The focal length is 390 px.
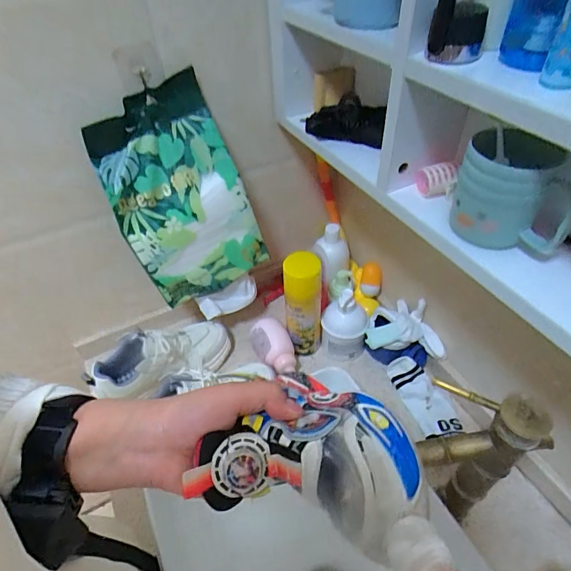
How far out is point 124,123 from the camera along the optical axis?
20.99 inches

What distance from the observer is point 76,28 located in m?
0.459

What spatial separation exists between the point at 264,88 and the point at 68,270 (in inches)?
17.81

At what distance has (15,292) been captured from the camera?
66.5 centimetres

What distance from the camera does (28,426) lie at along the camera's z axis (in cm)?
27.1

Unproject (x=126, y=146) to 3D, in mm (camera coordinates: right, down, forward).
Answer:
(-226, -197, 561)

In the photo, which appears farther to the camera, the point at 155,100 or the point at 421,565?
the point at 155,100

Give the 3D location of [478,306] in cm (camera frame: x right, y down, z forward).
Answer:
(30.9, 3.3, 63.2)

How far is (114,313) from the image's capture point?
77.4 centimetres

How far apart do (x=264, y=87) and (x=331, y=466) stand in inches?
23.13

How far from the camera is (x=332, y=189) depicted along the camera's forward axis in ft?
2.531

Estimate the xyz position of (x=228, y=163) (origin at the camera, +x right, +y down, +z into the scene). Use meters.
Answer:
(-0.087, -0.185, 0.597)

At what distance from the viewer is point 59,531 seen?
0.245 m

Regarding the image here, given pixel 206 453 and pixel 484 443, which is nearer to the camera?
pixel 206 453

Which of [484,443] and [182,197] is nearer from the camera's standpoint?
[484,443]

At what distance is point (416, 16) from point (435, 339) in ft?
1.621

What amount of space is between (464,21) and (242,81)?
1.251 ft

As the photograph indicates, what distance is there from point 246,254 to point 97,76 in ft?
1.086

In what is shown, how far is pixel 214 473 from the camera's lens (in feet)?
0.858

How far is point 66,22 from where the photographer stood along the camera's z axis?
451mm

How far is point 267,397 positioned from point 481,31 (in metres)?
0.353

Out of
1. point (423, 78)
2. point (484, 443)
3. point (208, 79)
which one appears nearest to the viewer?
point (423, 78)

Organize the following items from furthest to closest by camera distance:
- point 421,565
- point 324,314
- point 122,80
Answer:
point 324,314 → point 122,80 → point 421,565
